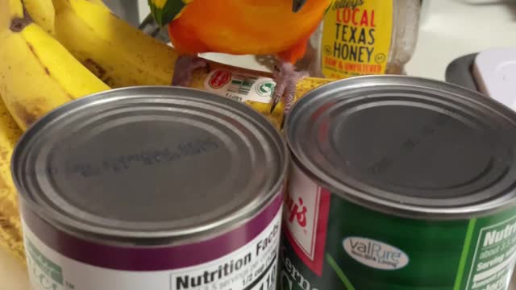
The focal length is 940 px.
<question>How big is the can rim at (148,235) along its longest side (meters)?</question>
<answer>About 0.072 meters.</answer>
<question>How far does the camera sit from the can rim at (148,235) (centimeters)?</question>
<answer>24.2 centimeters.</answer>
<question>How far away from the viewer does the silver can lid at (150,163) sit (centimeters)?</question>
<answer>It's 27.0 centimeters away.</answer>
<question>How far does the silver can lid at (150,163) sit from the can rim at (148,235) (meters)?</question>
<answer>Just about 0.034 meters.</answer>
